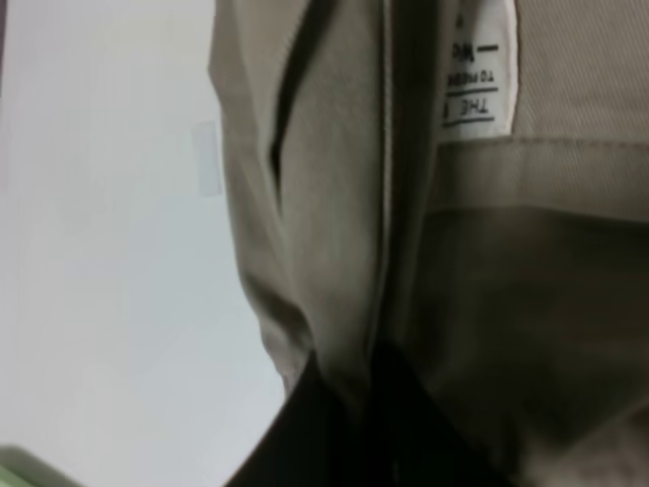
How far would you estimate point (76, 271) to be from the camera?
0.279 m

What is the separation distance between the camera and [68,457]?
0.292 meters

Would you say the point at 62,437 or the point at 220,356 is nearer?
the point at 220,356

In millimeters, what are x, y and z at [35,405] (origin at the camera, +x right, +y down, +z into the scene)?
(-139, 80, 301)

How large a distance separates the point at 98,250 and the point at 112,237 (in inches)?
0.41

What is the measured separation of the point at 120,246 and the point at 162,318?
37 mm

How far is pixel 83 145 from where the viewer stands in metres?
0.271

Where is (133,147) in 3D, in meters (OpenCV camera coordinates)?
(-0.078, -0.038, 0.256)

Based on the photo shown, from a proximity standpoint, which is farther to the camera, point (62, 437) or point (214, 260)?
point (62, 437)

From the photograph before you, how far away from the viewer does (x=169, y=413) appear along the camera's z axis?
0.842 ft

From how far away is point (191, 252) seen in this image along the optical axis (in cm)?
24.5

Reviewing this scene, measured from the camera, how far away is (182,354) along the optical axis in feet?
0.824

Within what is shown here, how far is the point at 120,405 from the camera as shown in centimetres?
27.2

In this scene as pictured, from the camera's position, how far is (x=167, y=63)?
0.243 metres

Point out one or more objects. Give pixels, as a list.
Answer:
- white label (477, 71)

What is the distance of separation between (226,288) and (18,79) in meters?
0.149
